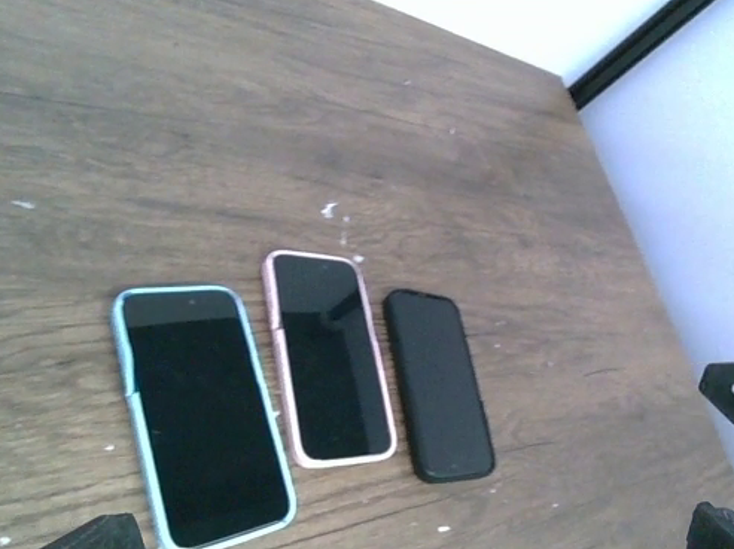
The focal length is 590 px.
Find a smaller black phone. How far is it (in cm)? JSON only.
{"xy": [445, 421], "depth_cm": 43.7}
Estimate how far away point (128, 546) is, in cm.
9.0
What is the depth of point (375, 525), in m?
0.378
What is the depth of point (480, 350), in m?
0.509
